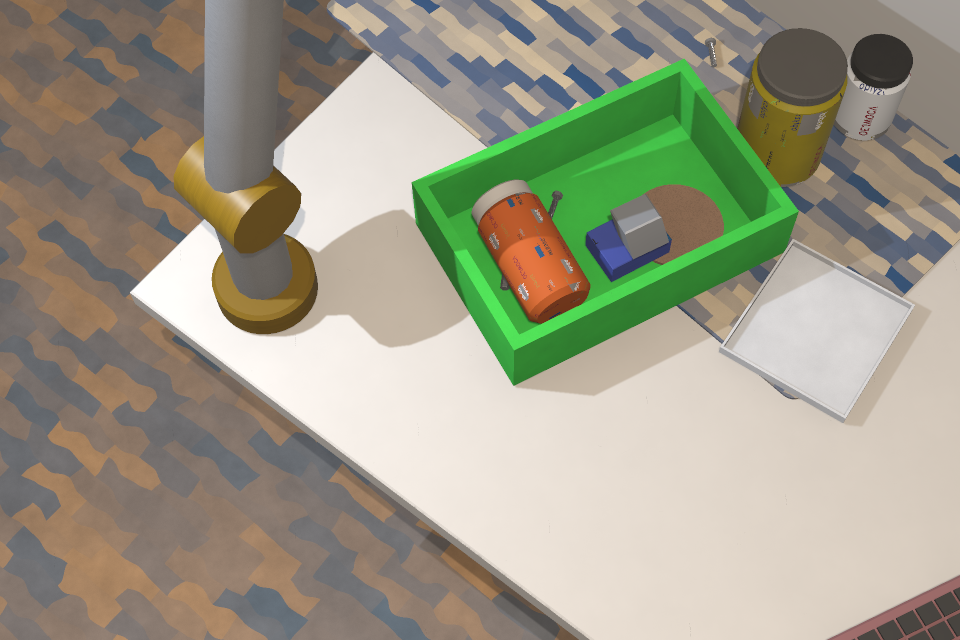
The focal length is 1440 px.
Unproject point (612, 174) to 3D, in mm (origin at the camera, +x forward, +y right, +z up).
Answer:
(1440, 132, 145)

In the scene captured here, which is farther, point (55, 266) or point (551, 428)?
point (55, 266)

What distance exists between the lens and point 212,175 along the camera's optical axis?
3.894 feet

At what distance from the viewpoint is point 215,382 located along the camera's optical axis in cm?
236.4

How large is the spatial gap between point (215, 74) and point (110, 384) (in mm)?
1365

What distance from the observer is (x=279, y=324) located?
4.442 feet

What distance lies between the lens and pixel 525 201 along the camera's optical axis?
1343 millimetres

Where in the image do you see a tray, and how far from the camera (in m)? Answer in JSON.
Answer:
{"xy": [817, 330], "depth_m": 1.357}

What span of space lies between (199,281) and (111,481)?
987mm

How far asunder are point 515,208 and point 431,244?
0.103 m

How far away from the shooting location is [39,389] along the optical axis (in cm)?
236.3

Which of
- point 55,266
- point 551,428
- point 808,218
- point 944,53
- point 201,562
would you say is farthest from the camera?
point 55,266

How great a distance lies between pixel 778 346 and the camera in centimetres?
135.0

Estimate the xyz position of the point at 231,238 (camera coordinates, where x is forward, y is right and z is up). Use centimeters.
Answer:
(120.2, -20.7, 6.8)

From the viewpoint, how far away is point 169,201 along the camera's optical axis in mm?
2526

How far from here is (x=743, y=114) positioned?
4.556 feet

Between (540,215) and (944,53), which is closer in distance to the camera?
(540,215)

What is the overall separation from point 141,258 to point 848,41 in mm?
1240
